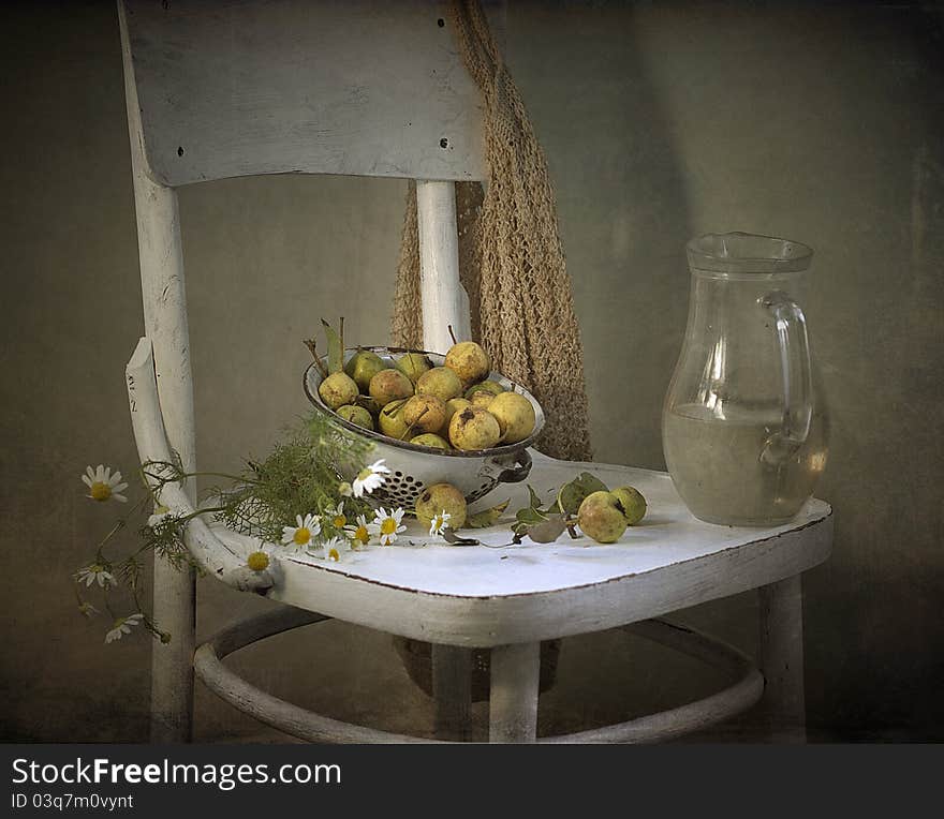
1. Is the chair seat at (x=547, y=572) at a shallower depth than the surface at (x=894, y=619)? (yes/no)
yes
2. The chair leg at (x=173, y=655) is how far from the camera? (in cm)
approx. 144.2 cm
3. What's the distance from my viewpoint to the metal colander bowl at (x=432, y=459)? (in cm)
approx. 133.6 cm
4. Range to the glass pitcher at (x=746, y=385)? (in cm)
approx. 136.6 cm
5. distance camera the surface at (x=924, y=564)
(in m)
approx. 1.548 m
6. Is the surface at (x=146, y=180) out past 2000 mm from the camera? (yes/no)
no
